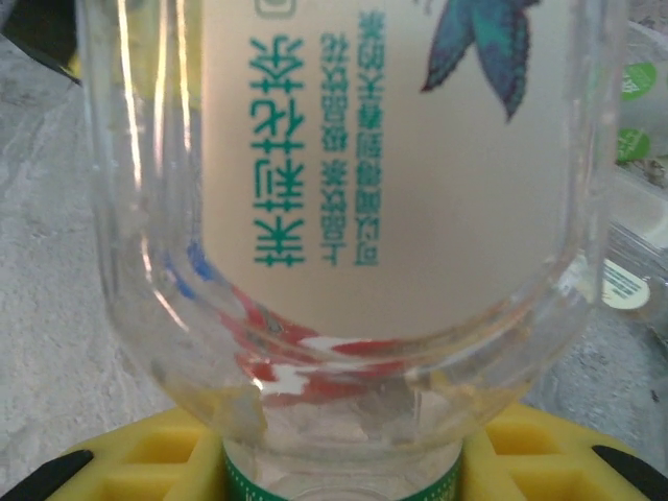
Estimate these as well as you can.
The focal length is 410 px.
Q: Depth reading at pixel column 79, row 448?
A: I'd estimate 6.5 cm.
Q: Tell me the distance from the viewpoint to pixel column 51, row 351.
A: Depth: 24.7 cm.
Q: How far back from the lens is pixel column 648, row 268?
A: It's roughly 26.0 cm from the lens.
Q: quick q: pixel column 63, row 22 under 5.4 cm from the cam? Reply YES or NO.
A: NO
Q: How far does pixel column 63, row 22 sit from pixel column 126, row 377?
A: Roughly 19.6 cm.
